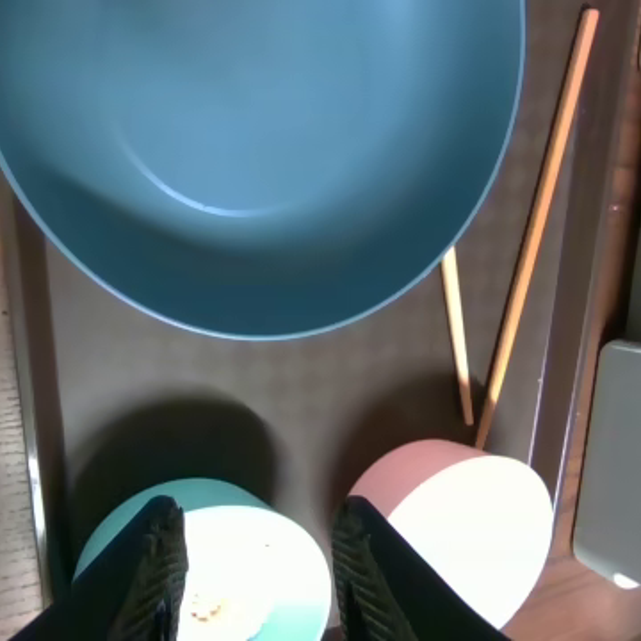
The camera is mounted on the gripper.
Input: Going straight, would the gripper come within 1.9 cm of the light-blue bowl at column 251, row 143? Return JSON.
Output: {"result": false}
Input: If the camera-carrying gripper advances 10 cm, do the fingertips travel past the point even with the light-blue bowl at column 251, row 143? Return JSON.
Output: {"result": false}
